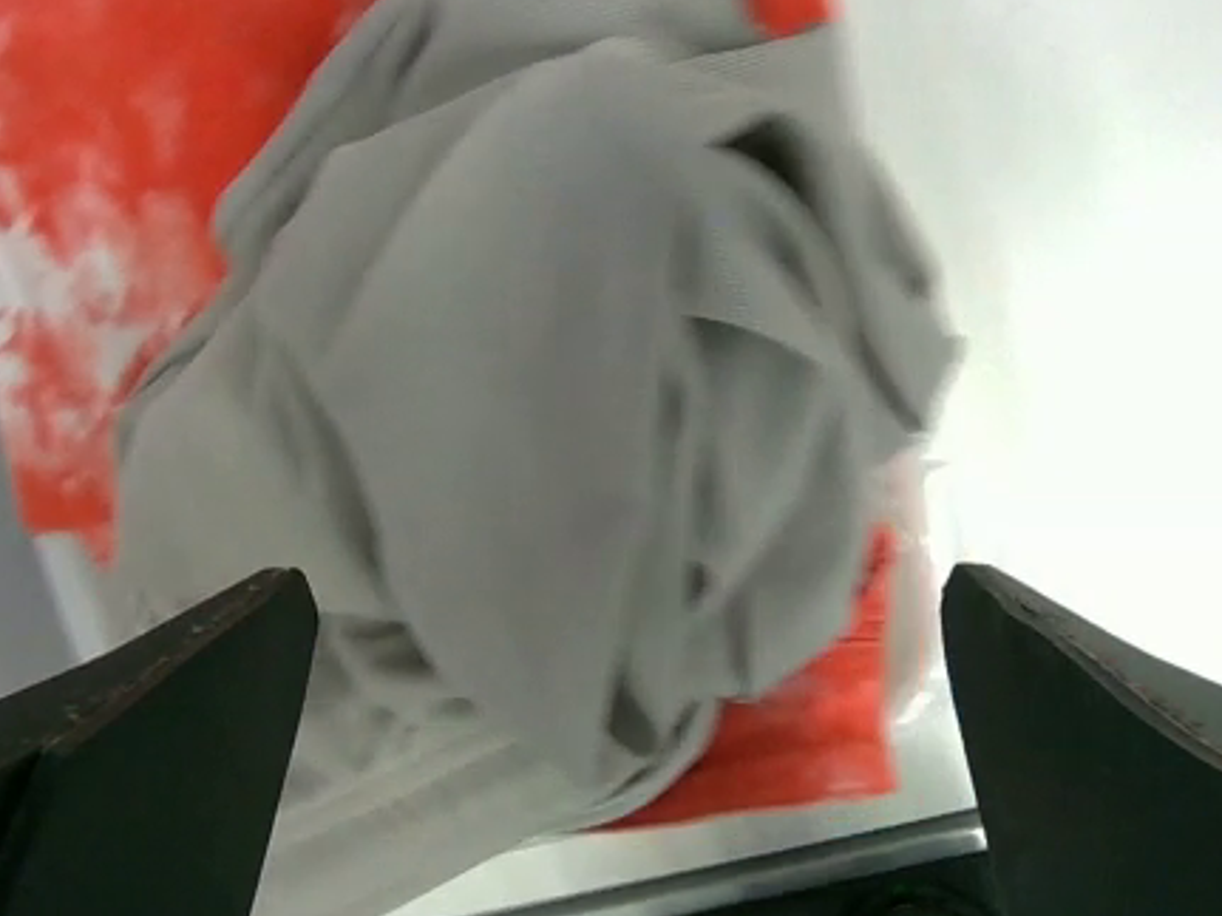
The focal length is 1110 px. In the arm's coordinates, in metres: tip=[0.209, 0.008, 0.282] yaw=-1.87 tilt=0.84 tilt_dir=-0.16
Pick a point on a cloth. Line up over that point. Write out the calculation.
Cloth: at (565, 347)
Going straight down, the gripper lands at: (680, 541)
Error right in the picture ≈ -0.016 m
Error up in the picture ≈ 0.036 m
Picture right, in the arm's axes = (cos(yaw), sin(yaw)) = (cos(-1.87), sin(-1.87)) = (-0.295, -0.956)
Picture up, in the arm's axes = (-sin(yaw), cos(yaw)) = (0.956, -0.295)
Move = error right * picture right + error up * picture up = -0.016 * (-0.295, -0.956) + 0.036 * (0.956, -0.295) = (0.039, 0.005) m
New position = tip + move = (0.209, 0.008) + (0.039, 0.005) = (0.248, 0.013) m
Length of the move = sqrt(0.039^2 + 0.005^2) = 0.039 m
Lined up already (within 0.02 m)? 0.039 >= 0.02, so no
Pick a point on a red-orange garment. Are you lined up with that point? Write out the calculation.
Red-orange garment: at (120, 49)
Going straight down, the gripper lands at: (680, 541)
Error right in the picture ≈ -0.154 m
Error up in the picture ≈ 0.121 m
Picture right, in the arm's axes = (cos(yaw), sin(yaw)) = (cos(-1.87), sin(-1.87)) = (-0.295, -0.956)
Picture up, in the arm's axes = (-sin(yaw), cos(yaw)) = (0.956, -0.295)
Move = error right * picture right + error up * picture up = -0.154 * (-0.295, -0.956) + 0.121 * (0.956, -0.295) = (0.161, 0.112) m
New position = tip + move = (0.209, 0.008) + (0.161, 0.112) = (0.370, 0.120) m
Length of the move = sqrt(0.161^2 + 0.112^2) = 0.196 m
Lined up (within 0.02 m)? 0.196 >= 0.02, so no
